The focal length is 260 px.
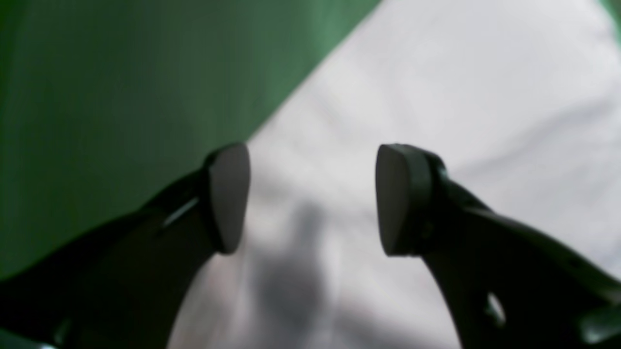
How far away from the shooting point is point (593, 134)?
0.869 feet

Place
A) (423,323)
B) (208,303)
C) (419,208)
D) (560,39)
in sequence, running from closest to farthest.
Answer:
(419,208), (208,303), (423,323), (560,39)

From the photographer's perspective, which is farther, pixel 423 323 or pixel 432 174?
pixel 423 323

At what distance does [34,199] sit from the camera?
0.398 ft

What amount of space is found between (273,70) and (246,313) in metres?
0.145

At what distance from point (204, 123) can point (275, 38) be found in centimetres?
7.5

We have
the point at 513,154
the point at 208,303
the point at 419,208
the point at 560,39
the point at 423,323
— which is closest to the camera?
the point at 419,208

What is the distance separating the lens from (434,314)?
172 mm

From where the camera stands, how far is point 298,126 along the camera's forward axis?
6.64 inches

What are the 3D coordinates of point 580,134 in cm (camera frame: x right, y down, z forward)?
(26.2, -4.2, 25.7)

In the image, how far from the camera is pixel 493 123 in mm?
222

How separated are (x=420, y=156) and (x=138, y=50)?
0.527ft

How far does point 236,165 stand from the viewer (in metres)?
0.097

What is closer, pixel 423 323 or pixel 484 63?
pixel 423 323

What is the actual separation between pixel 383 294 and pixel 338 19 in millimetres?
192

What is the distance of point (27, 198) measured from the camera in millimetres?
121

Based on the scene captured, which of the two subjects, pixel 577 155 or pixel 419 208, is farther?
pixel 577 155

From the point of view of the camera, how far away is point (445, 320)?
0.571 ft

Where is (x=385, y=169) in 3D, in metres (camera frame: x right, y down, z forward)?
(0.026, -0.003, 0.098)

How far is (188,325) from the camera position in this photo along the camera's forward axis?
0.425ft

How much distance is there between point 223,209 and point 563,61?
369 mm

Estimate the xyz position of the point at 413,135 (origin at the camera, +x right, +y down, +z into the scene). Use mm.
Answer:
(72, -31, 194)
